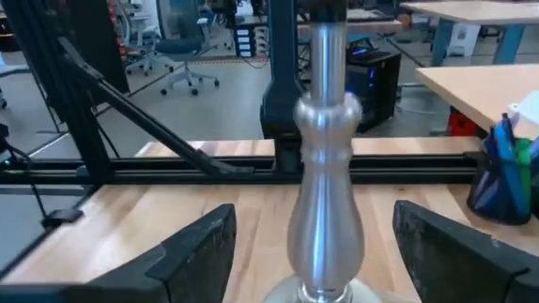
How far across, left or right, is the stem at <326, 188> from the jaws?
right 14 millimeters

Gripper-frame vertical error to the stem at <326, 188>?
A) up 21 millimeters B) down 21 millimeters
B

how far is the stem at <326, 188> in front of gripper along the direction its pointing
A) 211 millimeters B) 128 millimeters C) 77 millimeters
C

